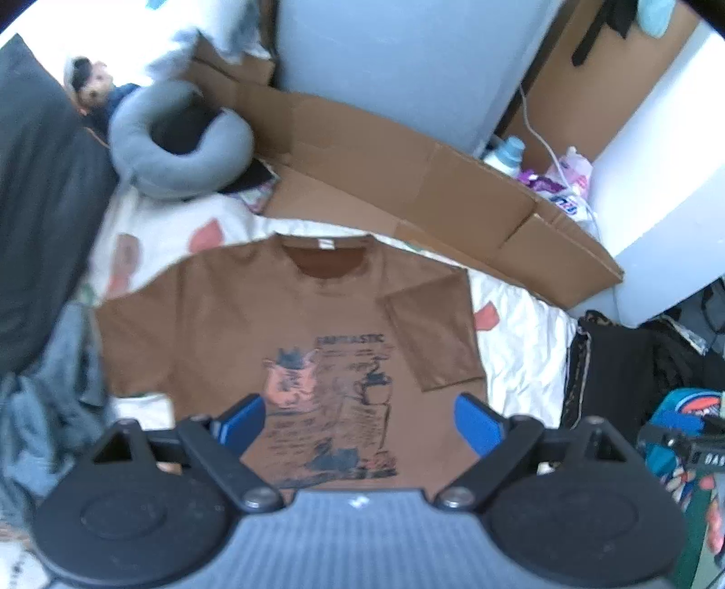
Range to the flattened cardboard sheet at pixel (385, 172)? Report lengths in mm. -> around 649 millimeters
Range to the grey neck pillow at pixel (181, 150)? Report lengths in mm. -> around 503 millimeters
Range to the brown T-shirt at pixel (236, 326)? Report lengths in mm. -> around 536 millimeters
